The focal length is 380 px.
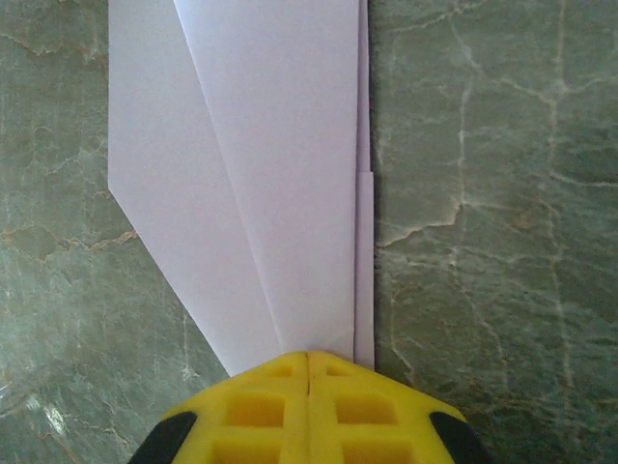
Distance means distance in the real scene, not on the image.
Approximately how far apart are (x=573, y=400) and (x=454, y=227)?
0.035 m

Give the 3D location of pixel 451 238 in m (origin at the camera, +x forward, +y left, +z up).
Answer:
(0.073, -0.027, -0.002)

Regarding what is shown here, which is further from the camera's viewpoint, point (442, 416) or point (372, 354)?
point (372, 354)

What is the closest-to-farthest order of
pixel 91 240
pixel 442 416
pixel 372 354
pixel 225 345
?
1. pixel 442 416
2. pixel 372 354
3. pixel 225 345
4. pixel 91 240

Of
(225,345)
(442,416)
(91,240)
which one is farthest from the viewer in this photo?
(91,240)

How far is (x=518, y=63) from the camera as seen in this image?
6.4 centimetres

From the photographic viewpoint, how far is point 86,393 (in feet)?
0.534

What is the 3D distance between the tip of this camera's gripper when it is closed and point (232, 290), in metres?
0.032

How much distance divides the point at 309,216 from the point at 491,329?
0.045 metres

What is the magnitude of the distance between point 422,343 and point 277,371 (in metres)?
0.031

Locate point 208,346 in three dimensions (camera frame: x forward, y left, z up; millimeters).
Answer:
(116, 32, -36)

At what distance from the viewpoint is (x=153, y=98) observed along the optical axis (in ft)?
0.393

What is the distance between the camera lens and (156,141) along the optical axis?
0.121 m

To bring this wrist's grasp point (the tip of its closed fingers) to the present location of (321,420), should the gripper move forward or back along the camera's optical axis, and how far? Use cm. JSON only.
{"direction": "back", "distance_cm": 3.2}

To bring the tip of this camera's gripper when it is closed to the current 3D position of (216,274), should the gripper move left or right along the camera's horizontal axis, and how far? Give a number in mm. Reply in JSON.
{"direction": "left", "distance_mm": 28}

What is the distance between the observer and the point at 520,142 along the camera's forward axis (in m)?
0.065

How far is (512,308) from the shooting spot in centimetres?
6.8

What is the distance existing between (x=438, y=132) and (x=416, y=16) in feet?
0.076

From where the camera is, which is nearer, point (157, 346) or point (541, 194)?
point (541, 194)

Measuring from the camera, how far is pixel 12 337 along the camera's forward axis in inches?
8.15

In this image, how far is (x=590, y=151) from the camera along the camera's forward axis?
60 millimetres

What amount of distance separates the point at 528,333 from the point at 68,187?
17.2 centimetres

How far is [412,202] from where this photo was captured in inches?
3.01

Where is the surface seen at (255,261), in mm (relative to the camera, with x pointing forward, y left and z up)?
(100, 15, -9)

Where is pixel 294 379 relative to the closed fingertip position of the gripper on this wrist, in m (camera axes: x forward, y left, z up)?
(-0.017, 0.004, 0.005)

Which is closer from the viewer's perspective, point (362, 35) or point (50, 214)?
point (362, 35)

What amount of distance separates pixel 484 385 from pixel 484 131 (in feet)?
0.156
